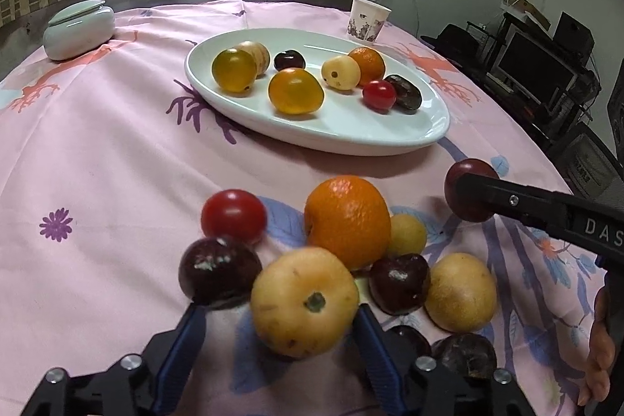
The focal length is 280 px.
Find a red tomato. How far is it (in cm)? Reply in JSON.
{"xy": [234, 217], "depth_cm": 12.7}
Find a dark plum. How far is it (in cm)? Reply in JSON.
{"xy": [218, 272], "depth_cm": 10.9}
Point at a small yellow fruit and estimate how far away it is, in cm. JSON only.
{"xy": [409, 235], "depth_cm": 13.9}
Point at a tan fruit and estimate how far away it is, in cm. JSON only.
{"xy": [460, 296], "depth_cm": 11.4}
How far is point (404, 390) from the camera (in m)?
0.066
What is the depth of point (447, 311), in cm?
11.9
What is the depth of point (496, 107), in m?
0.328
